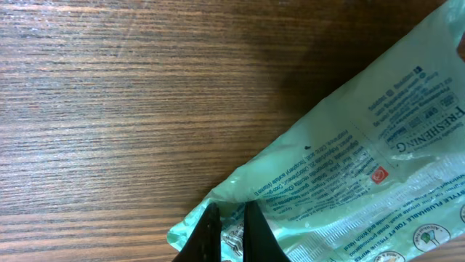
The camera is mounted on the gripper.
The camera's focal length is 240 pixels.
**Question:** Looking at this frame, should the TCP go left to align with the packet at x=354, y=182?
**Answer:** no

